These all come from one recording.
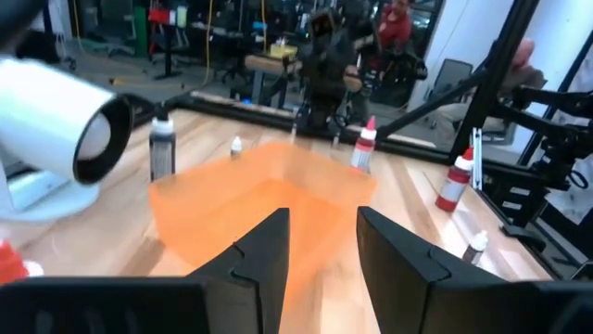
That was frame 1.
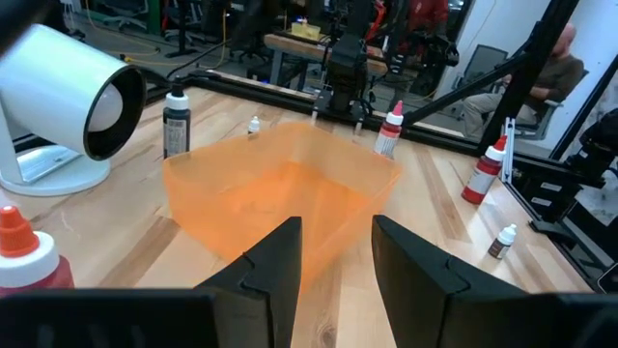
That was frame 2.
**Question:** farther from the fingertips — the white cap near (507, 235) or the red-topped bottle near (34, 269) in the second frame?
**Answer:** the white cap

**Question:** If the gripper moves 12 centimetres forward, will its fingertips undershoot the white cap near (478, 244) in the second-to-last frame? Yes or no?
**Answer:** yes

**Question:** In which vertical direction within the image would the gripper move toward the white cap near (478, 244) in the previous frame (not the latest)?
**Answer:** down

